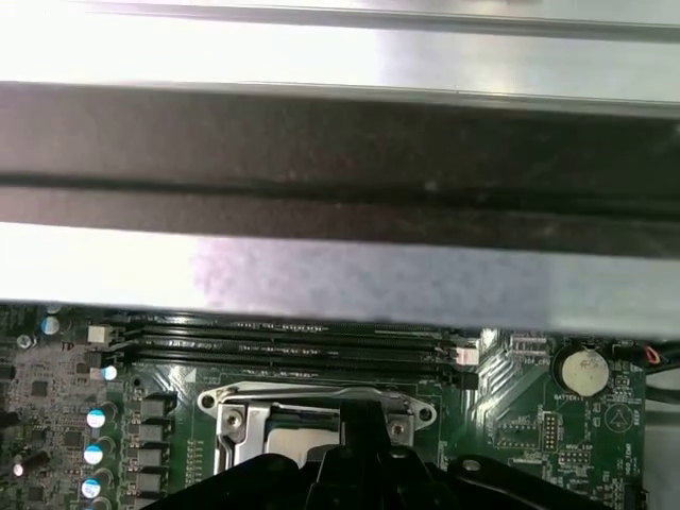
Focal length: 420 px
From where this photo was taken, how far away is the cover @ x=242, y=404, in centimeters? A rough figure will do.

About 18 cm.

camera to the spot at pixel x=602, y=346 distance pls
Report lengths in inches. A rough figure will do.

Approximately 7 in.

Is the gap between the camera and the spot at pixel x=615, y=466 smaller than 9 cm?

no

